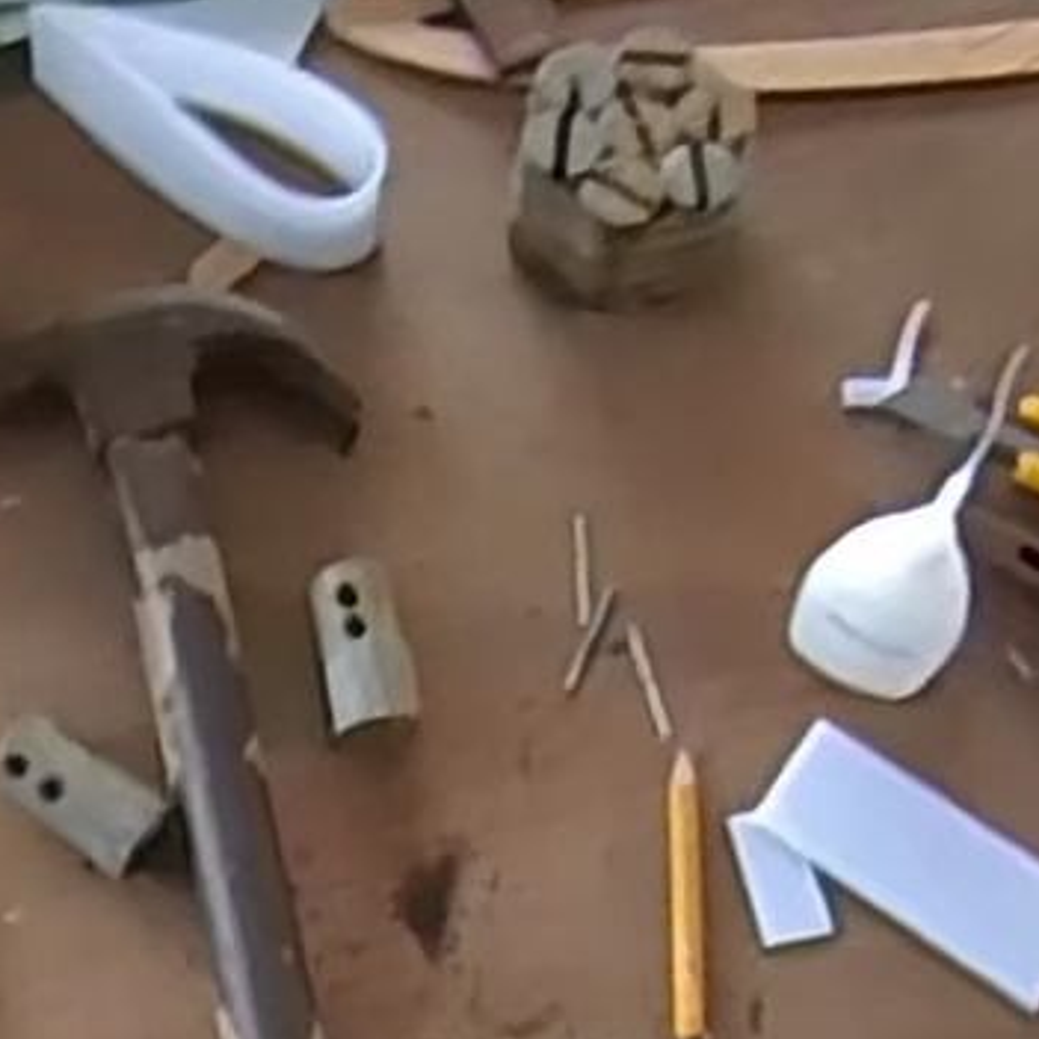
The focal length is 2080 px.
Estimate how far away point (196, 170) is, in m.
0.67
